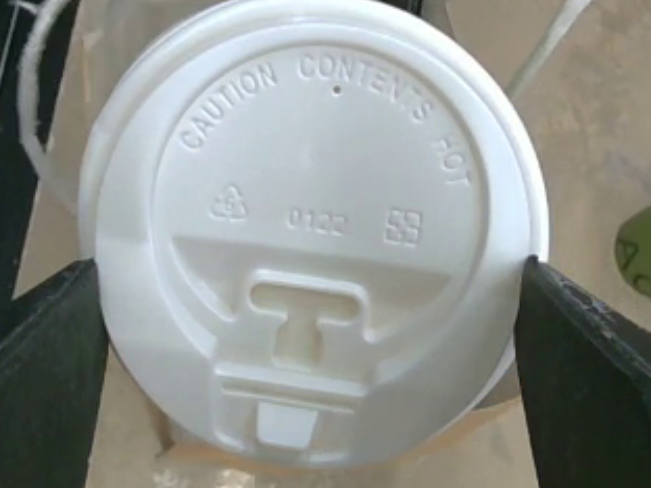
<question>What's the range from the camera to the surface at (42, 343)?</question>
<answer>I'd say 11.1 centimetres.</answer>
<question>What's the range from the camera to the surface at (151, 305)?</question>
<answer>I'd say 14.2 centimetres.</answer>
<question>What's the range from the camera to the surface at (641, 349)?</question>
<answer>I'd say 10.0 centimetres.</answer>
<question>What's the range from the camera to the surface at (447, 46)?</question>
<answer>I'd say 13.8 centimetres.</answer>
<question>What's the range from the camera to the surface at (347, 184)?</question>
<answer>I'd say 14.2 centimetres.</answer>
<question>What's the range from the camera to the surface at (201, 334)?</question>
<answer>I'd say 14.4 centimetres.</answer>
